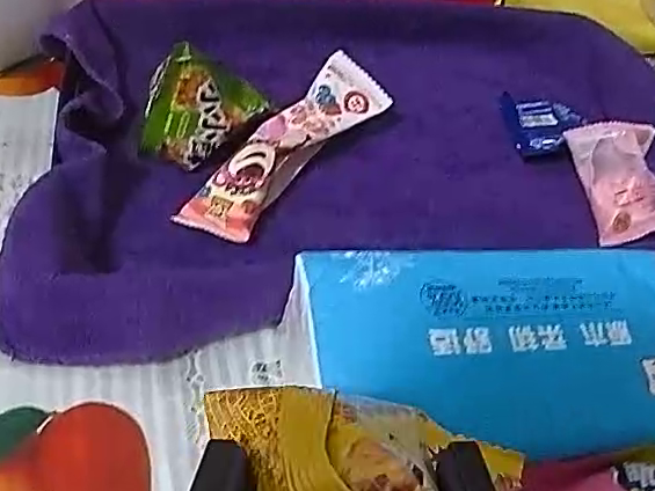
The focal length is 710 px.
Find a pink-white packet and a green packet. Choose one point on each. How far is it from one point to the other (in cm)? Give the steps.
Pink-white packet: at (278, 155), depth ≈ 32.2 cm
Green packet: at (197, 109), depth ≈ 31.3 cm
Offset across the image ≈ 4.2 cm
Depth offset = 32.2 − 31.3 = 0.9 cm
Straight-line distance = √(offset across the image² + depth offset²) = √(4.2² + 0.9²) = 4.3 cm
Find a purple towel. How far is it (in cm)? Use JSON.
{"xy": [446, 196], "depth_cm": 35.6}
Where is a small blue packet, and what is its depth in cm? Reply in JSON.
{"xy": [539, 126], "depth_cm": 38.0}
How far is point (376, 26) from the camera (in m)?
0.41
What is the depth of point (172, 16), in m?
0.38
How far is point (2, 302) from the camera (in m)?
0.26
